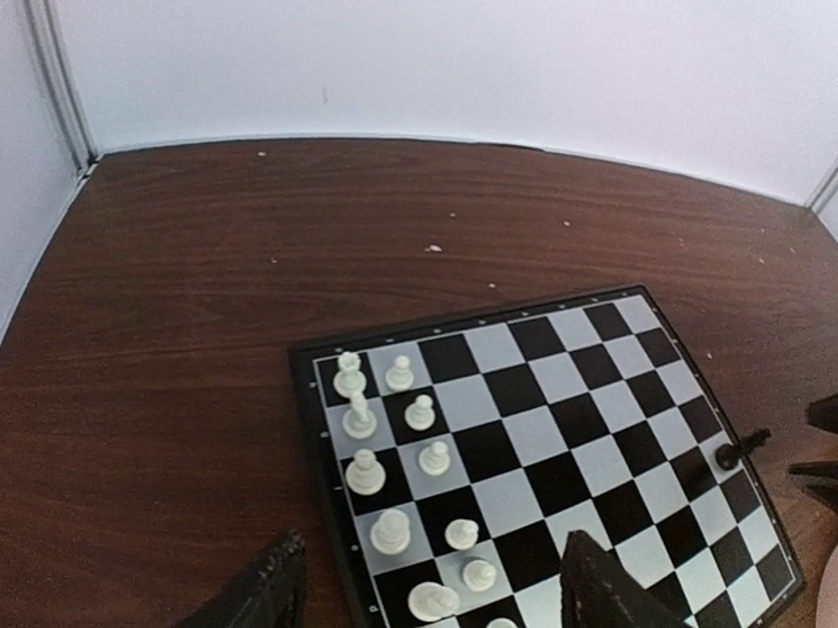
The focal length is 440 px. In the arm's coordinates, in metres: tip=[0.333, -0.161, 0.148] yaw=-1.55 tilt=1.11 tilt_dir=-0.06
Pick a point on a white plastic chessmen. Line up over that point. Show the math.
White plastic chessmen: pixel (390, 530)
Going straight down, the gripper lands at: (396, 591)
Error right in the image ≈ -0.005 m
Error up in the image ≈ 0.028 m
Image right, in the arm's axes = (cos(yaw), sin(yaw)) = (cos(-1.55), sin(-1.55)) = (0.021, -1.000)
Image up, in the arm's axes = (-sin(yaw), cos(yaw)) = (1.000, 0.021)
Move = error right × image right + error up × image up = -0.005 × (0.021, -1.000) + 0.028 × (1.000, 0.021) = (0.028, 0.006) m
Goal = tip + move = (0.333, -0.161) + (0.028, 0.006) = (0.361, -0.155) m
Length of the move = √(0.028² + 0.006²) = 0.029 m
Lined up already (within 0.02 m)? 0.029 ≥ 0.02, so no
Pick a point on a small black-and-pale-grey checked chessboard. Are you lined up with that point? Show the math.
Small black-and-pale-grey checked chessboard: pixel (580, 419)
Going straight down, the gripper lands at: (396, 591)
Error right in the image ≈ 0.107 m
Error up in the image ≈ 0.100 m
Image right, in the arm's axes = (cos(yaw), sin(yaw)) = (cos(-1.55), sin(-1.55)) = (0.021, -1.000)
Image up, in the arm's axes = (-sin(yaw), cos(yaw)) = (1.000, 0.021)
Move = error right × image right + error up × image up = 0.107 × (0.021, -1.000) + 0.100 × (1.000, 0.021) = (0.102, -0.105) m
Goal = tip + move = (0.333, -0.161) + (0.102, -0.105) = (0.435, -0.266) m
Length of the move = √(0.102² + (-0.105)²) = 0.146 m
Lined up (within 0.02 m)? 0.146 ≥ 0.02, so no
